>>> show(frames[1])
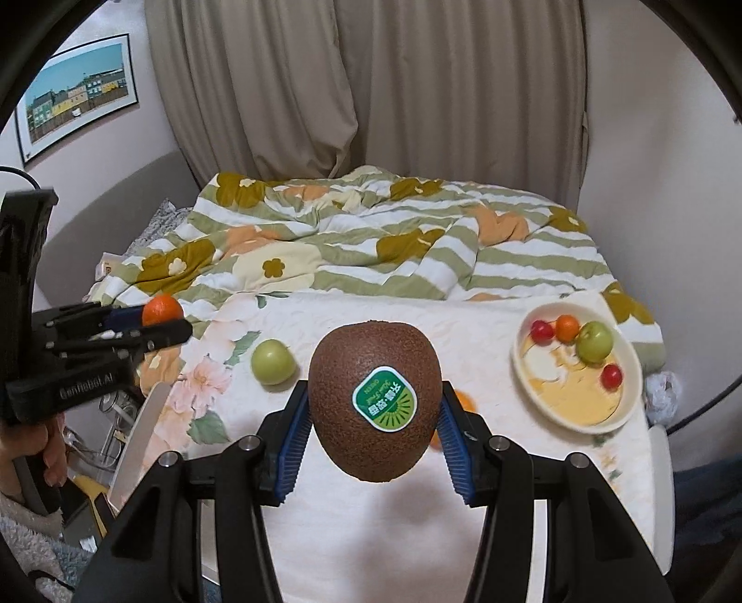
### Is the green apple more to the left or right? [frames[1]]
Right.

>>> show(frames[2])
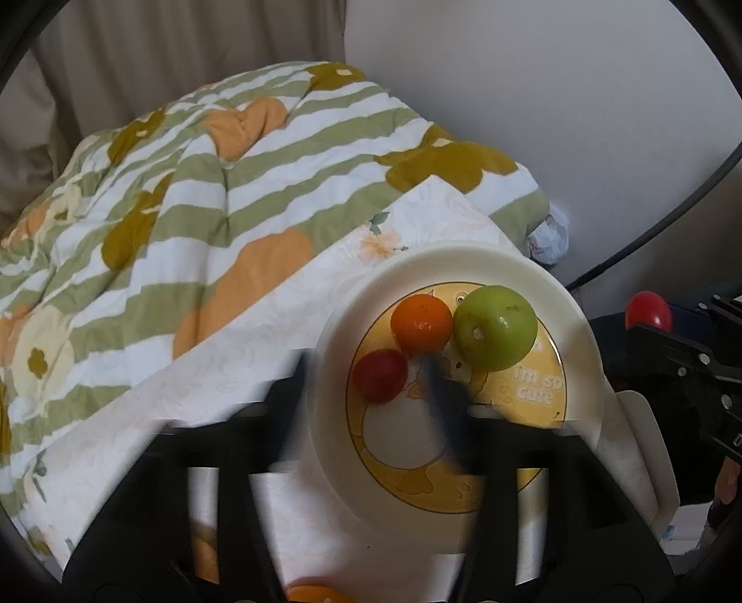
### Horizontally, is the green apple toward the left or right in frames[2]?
Right.

